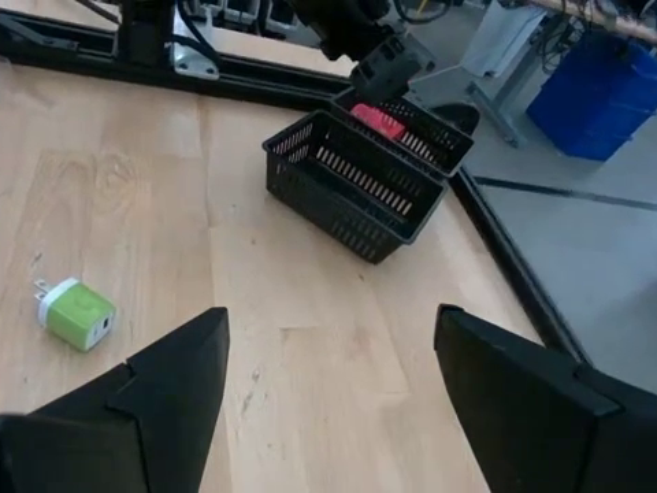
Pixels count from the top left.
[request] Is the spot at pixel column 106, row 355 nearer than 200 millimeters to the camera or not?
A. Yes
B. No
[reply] B. No
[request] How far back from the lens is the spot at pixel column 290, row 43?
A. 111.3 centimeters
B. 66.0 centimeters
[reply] B. 66.0 centimeters
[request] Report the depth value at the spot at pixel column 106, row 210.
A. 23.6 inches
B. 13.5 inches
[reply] B. 13.5 inches
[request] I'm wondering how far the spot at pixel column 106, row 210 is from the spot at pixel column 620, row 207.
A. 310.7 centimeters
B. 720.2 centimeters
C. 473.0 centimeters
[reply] A. 310.7 centimeters
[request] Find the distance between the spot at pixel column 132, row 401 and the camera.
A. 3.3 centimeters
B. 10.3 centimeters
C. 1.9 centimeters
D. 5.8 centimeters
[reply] D. 5.8 centimeters
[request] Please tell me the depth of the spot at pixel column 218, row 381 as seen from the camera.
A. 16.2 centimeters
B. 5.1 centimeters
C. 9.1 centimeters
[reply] C. 9.1 centimeters
